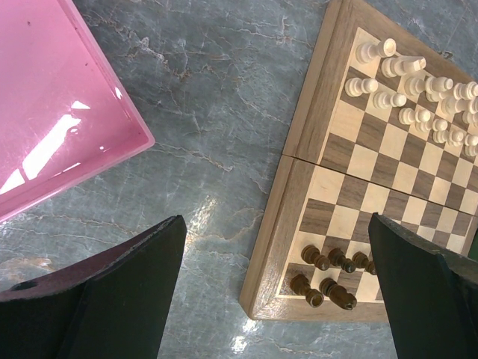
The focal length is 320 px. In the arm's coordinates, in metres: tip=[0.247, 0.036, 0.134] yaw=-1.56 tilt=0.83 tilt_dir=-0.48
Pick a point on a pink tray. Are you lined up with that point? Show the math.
Pink tray: pixel (52, 126)
Where the gripper would land if lowered straight down: (205, 180)
Gap right in the picture ≈ -0.098 m
Gap up in the picture ≈ 0.043 m
Picture right, in the arm's axes = (cos(yaw), sin(yaw)) = (cos(-1.56), sin(-1.56)) = (0.011, -1.000)
Picture up, in the arm's axes = (-sin(yaw), cos(yaw)) = (1.000, 0.011)
Move = gap right · picture right + gap up · picture up = -0.098 · (0.011, -1.000) + 0.043 · (1.000, 0.011) = (0.042, 0.098) m
Goal = tip + move = (0.247, 0.036) + (0.042, 0.098) = (0.289, 0.134) m
Distance to move = √(0.042² + 0.098²) = 0.107 m
Lined up (within 0.02 m)? 0.107 ≥ 0.02, so no
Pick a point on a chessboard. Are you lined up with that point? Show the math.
Chessboard: pixel (364, 166)
Where the gripper would land if lowered straight down: (205, 180)
Gap right in the picture ≈ 0.142 m
Gap up in the picture ≈ 0.005 m
Picture right, in the arm's axes = (cos(yaw), sin(yaw)) = (cos(-1.56), sin(-1.56)) = (0.011, -1.000)
Picture up, in the arm's axes = (-sin(yaw), cos(yaw)) = (1.000, 0.011)
Move = gap right · picture right + gap up · picture up = 0.142 · (0.011, -1.000) + 0.005 · (1.000, 0.011) = (0.007, -0.142) m
Goal = tip + move = (0.247, 0.036) + (0.007, -0.142) = (0.254, -0.106) m
Distance to move = √(0.007² + (-0.142)²) = 0.142 m
Lined up (within 0.02 m)? 0.142 ≥ 0.02, so no
